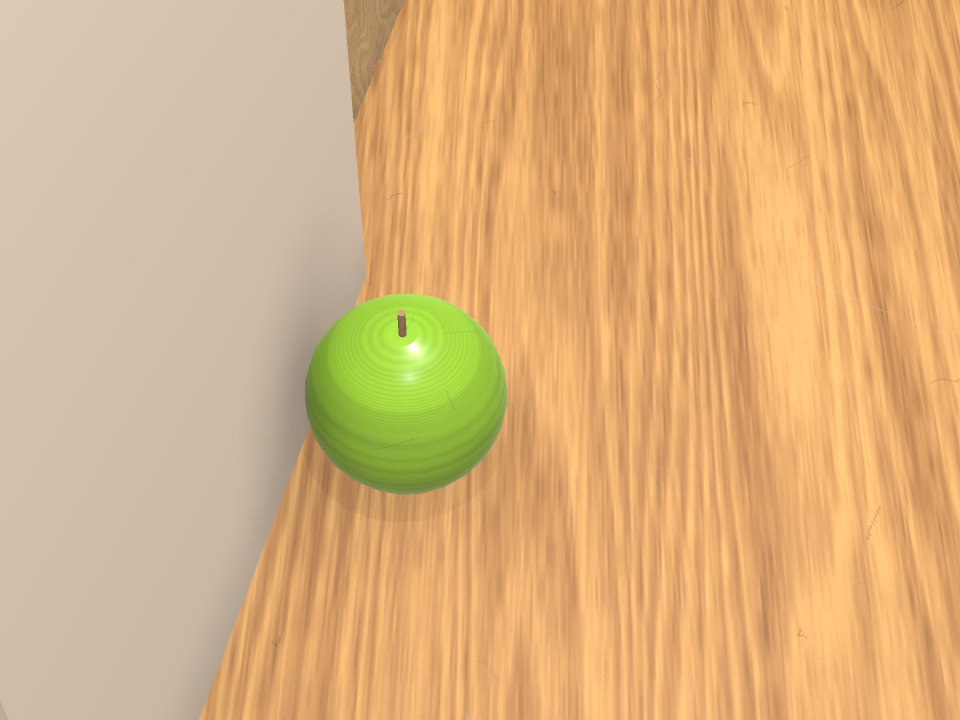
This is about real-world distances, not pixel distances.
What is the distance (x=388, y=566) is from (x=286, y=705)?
0.058 metres

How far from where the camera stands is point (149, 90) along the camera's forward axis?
1.332 ft

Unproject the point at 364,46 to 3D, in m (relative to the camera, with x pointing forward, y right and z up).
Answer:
(0.680, -0.044, 0.119)

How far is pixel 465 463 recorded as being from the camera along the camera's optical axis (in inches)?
22.35

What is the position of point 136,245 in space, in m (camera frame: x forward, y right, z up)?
(0.416, -0.080, 0.027)

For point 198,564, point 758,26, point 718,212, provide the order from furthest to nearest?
point 758,26, point 718,212, point 198,564

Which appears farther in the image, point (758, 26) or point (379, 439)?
point (758, 26)

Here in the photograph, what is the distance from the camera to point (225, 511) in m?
0.530

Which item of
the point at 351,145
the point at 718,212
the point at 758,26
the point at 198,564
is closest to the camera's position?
the point at 198,564

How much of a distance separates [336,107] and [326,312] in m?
0.074

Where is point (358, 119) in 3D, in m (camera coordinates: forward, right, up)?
(0.706, -0.048, 0.095)

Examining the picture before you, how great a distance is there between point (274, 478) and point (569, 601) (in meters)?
0.103

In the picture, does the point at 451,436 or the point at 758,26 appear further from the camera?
the point at 758,26

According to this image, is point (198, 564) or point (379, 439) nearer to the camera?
point (198, 564)

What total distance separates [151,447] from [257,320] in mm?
82

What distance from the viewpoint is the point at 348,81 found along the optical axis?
0.578 metres

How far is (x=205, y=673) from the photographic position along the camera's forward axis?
0.540 metres

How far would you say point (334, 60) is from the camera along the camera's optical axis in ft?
1.827

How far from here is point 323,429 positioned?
56.5 centimetres

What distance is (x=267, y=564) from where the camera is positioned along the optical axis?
577mm

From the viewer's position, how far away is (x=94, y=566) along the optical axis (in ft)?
1.403

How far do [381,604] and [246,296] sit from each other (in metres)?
0.117

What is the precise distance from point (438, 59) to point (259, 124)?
0.807 ft
